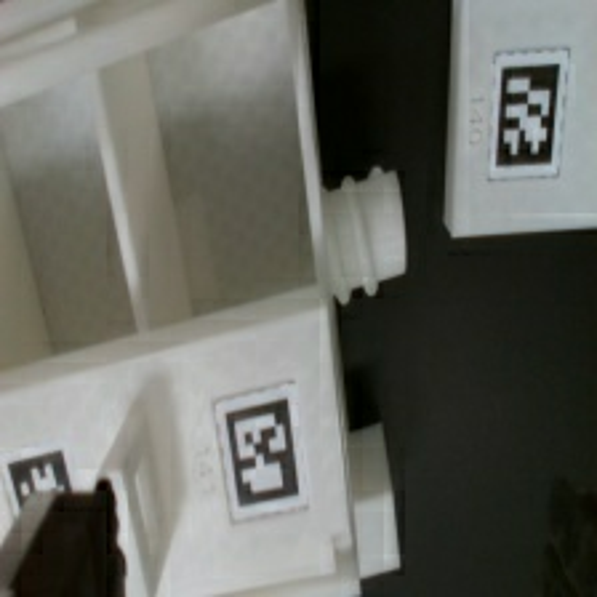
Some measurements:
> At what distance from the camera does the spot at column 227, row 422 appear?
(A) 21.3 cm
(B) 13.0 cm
B
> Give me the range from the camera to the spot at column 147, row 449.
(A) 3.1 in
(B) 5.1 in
B
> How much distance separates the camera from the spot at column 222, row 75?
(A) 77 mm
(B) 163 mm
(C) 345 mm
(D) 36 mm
B
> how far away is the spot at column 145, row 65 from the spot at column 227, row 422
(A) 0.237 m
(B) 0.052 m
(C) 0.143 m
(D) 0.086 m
D
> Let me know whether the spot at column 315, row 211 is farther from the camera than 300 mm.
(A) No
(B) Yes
A
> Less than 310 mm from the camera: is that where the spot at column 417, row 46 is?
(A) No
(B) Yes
B
